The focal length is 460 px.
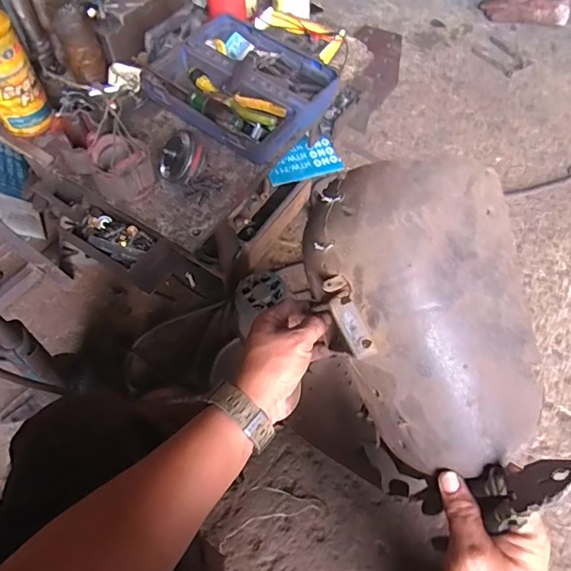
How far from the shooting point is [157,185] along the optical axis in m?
0.767

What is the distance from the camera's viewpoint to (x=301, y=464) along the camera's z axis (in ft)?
2.730

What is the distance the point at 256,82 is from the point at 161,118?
7.70 inches

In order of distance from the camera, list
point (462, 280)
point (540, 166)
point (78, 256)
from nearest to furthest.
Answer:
point (462, 280) < point (78, 256) < point (540, 166)

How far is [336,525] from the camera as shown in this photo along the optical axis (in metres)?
0.783

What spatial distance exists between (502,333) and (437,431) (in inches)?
3.67

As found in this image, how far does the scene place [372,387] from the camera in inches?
16.21

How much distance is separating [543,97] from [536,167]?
29.9 cm

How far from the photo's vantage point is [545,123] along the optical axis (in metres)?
1.316

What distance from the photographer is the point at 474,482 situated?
37.2 cm

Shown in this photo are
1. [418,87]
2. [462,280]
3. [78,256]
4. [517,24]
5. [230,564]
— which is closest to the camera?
[462,280]

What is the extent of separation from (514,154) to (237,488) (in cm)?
109.8

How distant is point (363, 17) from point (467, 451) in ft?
5.325

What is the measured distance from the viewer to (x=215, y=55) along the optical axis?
0.826 m

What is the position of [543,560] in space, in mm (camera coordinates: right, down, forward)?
(185, 197, 333)

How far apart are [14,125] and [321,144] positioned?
0.641m

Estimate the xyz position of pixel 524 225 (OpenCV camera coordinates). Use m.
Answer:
(0.580, -0.146, 1.127)

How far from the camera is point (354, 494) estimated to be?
2.647ft

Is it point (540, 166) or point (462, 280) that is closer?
point (462, 280)

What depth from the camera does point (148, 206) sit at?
0.737 metres

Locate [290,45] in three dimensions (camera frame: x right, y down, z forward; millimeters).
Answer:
(9, -470, 900)

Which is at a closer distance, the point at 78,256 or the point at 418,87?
the point at 78,256
